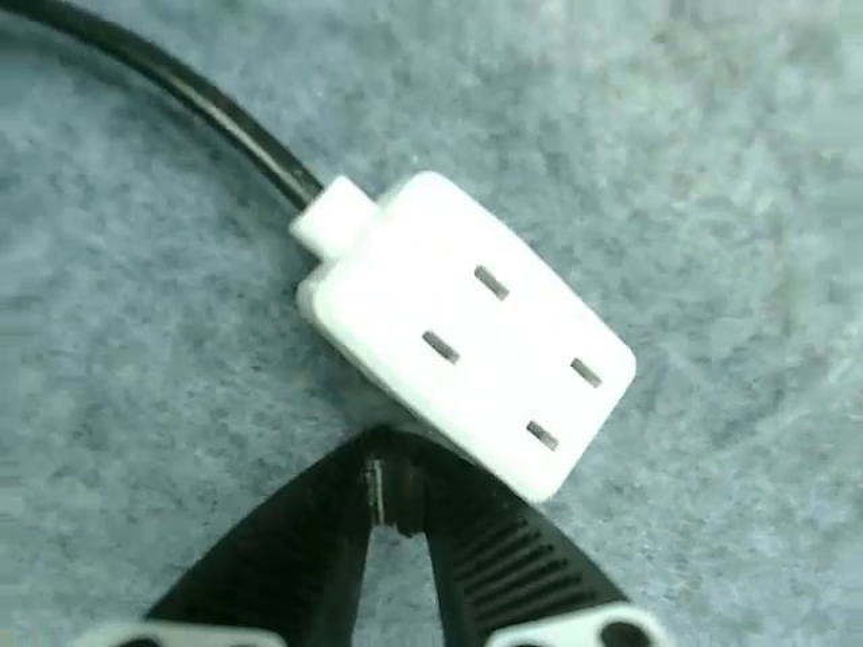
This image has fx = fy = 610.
distance camera the grey counter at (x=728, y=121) I'd say 98 mm.
Planning a pinch grasp: is the white outlet block narrower than the 50 mm finger gap? yes
Report the longest visible dimension of the white outlet block. Approximately 52 mm.
Measure how far the grey counter and the white outlet block at (x=465, y=339) are from each other. Close to 56 mm.
Give me the depth of the white outlet block. It's about 84 mm away.
